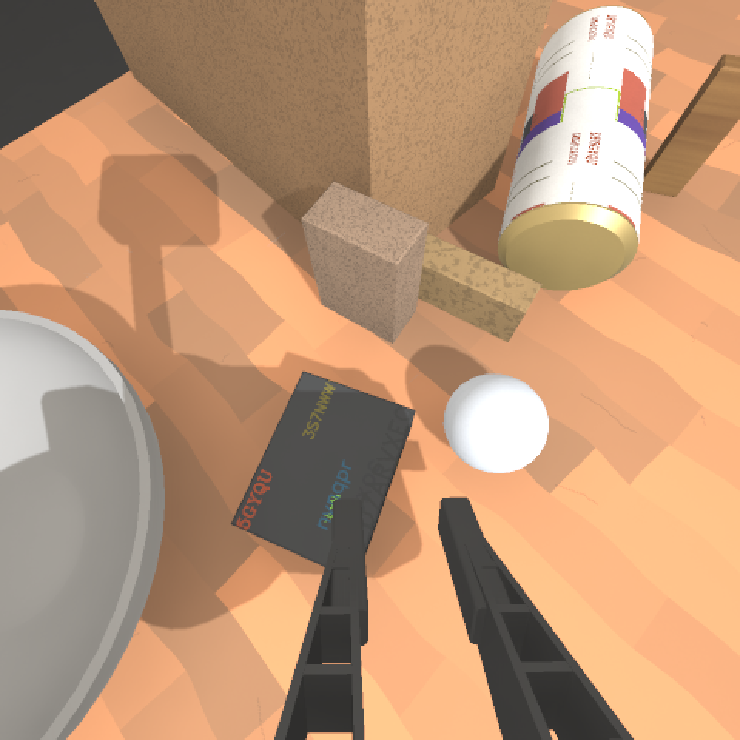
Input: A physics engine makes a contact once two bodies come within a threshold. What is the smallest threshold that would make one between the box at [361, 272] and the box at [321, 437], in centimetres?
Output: 3 cm
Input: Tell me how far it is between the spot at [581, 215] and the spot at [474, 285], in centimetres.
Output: 5 cm
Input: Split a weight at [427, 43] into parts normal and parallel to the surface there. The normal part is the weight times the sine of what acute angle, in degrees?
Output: 0 degrees
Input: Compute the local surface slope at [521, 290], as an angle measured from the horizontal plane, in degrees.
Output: 0 degrees
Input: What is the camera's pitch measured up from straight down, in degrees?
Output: 23 degrees
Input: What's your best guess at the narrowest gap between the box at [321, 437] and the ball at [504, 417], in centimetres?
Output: 1 cm
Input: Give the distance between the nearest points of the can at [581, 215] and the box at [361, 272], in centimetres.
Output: 4 cm
